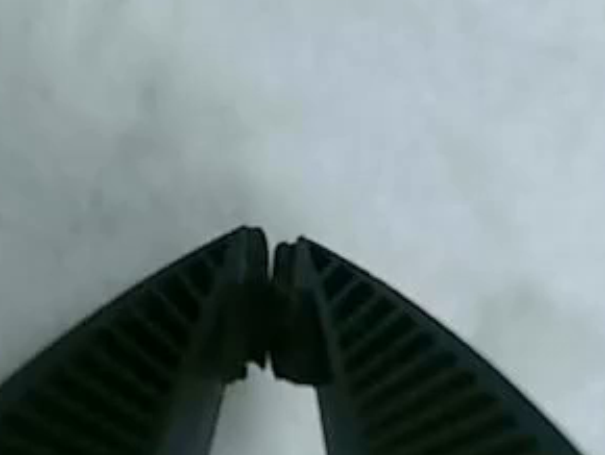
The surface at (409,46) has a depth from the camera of 161 mm.
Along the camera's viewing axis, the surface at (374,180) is 162 mm out.
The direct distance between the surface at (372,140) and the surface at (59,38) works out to 56 mm.
